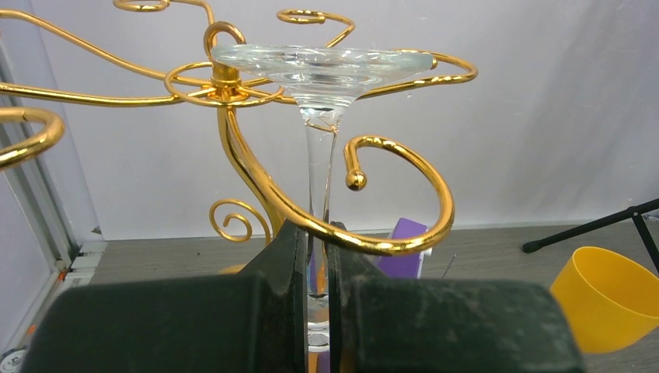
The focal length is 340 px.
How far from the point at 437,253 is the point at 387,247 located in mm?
513

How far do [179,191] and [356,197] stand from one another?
0.272 meters

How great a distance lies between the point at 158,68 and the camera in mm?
392

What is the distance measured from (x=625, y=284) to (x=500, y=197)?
11.77 inches

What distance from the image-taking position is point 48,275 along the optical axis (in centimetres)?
46.6

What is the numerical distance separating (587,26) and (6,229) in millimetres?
804

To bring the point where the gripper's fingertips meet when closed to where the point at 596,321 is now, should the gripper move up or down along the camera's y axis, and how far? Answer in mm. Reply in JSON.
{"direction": "down", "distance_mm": 104}

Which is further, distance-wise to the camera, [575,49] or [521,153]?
[521,153]

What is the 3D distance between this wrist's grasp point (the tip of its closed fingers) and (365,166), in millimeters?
385

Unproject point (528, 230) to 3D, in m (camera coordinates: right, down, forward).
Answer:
(0.381, 0.082, 0.639)

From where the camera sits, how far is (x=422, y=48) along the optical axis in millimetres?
443

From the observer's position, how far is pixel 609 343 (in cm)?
30.9

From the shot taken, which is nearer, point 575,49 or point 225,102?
point 225,102

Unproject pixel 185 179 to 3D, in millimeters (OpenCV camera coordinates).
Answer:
(-205, -11, 477)

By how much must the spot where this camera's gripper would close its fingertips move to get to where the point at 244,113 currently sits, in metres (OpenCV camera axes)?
(-0.109, -0.117, 0.294)

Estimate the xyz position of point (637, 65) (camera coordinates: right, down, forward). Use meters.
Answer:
(0.487, -0.193, 0.525)

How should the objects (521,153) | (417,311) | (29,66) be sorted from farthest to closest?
(521,153) > (29,66) > (417,311)

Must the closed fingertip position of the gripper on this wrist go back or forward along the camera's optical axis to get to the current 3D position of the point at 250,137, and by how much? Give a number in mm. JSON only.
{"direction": "forward", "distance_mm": 314}

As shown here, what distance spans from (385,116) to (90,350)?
483 millimetres

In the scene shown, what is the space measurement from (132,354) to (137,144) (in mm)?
473

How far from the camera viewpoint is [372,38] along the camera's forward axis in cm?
42.3

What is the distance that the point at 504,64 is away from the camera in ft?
1.572

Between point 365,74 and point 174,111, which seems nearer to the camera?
point 365,74

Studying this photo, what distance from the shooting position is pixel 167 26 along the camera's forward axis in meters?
0.371

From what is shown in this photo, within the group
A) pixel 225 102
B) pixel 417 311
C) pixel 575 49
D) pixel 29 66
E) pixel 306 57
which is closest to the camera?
pixel 417 311

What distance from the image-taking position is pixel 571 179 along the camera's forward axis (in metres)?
0.642

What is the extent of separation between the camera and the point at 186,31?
1.237 ft
